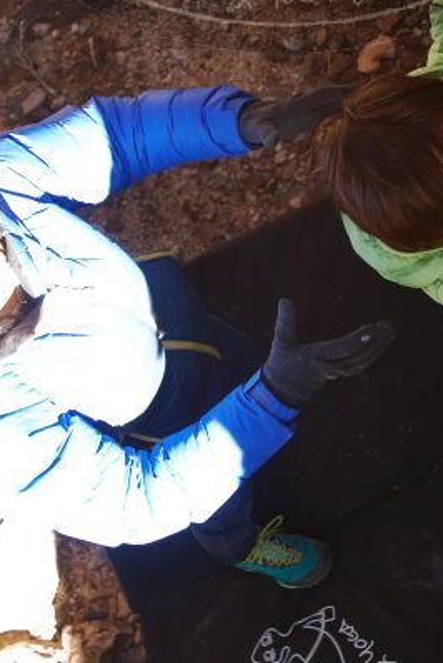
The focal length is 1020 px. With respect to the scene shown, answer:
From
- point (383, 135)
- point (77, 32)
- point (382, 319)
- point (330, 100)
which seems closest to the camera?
point (383, 135)

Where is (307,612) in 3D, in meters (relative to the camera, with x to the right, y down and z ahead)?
(0.26, 0.81, 3.11)

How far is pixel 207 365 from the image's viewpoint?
298 cm

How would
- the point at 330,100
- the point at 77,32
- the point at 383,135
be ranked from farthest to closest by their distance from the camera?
the point at 77,32 → the point at 330,100 → the point at 383,135

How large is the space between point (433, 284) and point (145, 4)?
1993 millimetres

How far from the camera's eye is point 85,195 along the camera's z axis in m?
2.60

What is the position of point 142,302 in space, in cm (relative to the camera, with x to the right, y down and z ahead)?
(-20, -8, 261)

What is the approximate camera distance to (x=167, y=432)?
278cm

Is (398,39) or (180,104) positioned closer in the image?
(180,104)

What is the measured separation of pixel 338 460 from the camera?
125 inches

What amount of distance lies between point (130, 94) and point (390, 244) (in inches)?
73.9

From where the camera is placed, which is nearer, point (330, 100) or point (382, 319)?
point (330, 100)

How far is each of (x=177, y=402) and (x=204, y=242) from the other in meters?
0.91

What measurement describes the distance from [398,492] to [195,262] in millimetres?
1012

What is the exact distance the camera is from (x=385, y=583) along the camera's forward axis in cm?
302

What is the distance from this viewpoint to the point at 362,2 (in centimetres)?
324

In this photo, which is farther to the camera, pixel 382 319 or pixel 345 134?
pixel 382 319

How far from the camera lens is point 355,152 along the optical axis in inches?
75.5

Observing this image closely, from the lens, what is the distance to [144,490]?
242 centimetres

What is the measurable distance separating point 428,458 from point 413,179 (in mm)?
1348

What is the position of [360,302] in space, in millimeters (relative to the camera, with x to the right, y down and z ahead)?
(435, -91, 3190)

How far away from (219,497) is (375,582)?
770 millimetres

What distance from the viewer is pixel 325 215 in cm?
326
